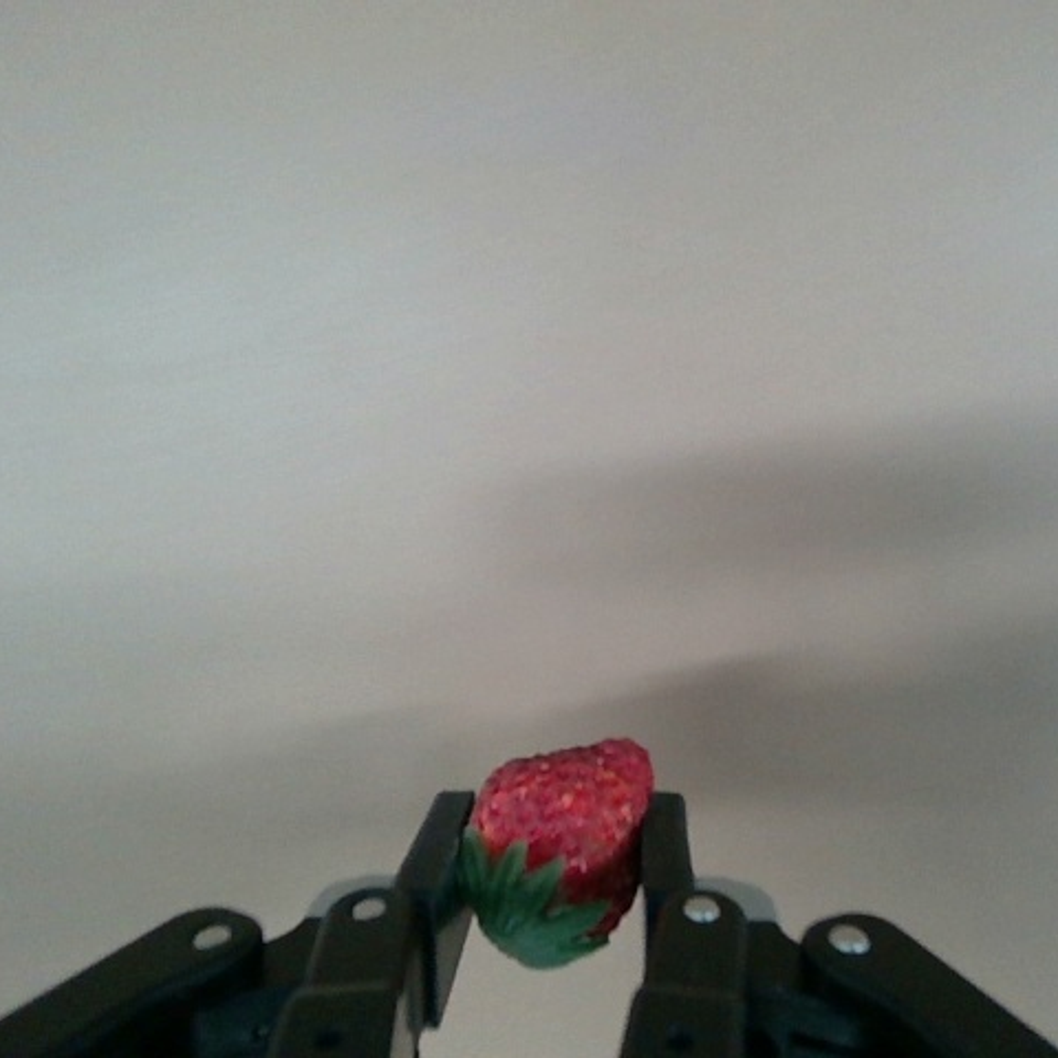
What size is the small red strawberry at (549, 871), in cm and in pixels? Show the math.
Actual size ≈ 3.3 cm
Endpoints: (535, 966), (567, 751)
Size in pixels = √((567 - 535)² + (966 - 751)²) = 217 px
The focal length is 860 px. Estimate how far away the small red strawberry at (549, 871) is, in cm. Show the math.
Distance from the camera = focal length · actual size / size in pixels = 860 · 3.3 / 217 = 13.1 cm
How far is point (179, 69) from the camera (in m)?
0.209
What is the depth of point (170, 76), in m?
0.209
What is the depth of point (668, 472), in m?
0.224
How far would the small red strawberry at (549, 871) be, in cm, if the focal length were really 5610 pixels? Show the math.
Distance from the camera = focal length · actual size / size in pixels = 5610 · 3.3 / 217 = 85.3 cm
